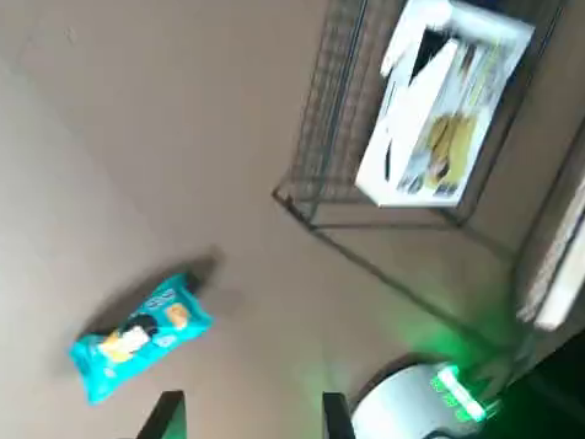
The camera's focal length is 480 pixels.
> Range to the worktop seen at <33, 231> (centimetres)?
It's about 34 cm away.
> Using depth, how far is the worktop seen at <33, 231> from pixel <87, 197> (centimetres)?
~5 cm
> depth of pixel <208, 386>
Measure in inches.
19 in from the camera.
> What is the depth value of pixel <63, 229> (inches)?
It's 14 in away.
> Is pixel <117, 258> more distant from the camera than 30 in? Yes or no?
No
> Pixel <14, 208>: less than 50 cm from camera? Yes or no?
Yes
